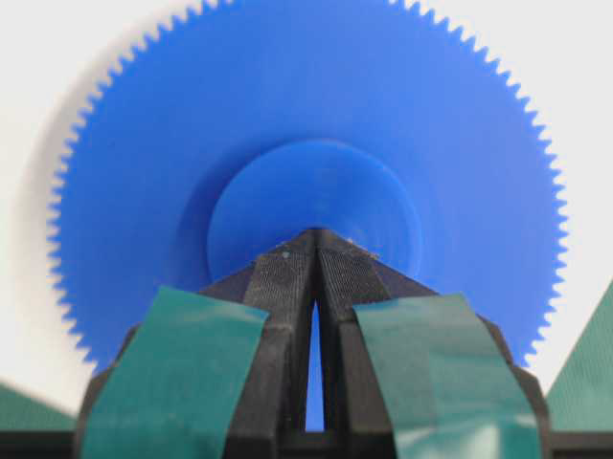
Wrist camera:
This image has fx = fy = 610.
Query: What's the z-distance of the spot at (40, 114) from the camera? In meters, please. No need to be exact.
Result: 0.19 m.
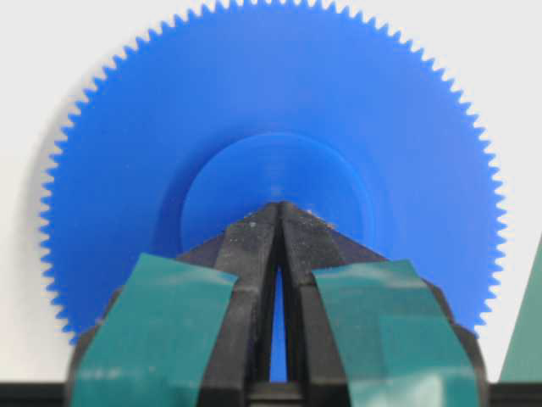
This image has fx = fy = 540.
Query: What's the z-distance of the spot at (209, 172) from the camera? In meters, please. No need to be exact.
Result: 0.16 m.
